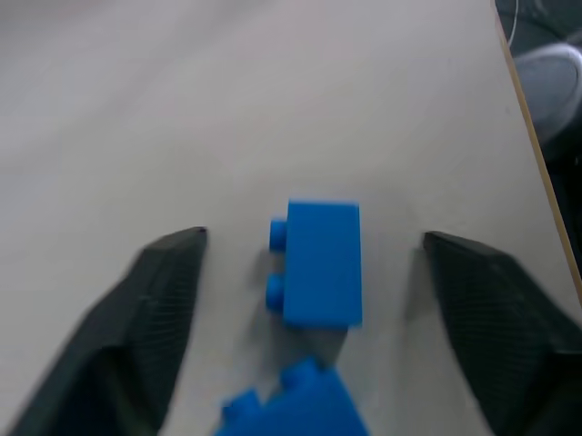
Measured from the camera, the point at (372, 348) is 0.093m away.
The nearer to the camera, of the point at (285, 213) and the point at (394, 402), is the point at (394, 402).
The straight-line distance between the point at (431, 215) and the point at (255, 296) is 0.056m.
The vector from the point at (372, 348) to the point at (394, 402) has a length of 0.013m.
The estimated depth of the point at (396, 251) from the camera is 0.102m.
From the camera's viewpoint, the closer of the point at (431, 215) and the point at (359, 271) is the point at (359, 271).
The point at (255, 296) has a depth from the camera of 0.100m.
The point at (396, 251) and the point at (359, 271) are 0.023m apart.
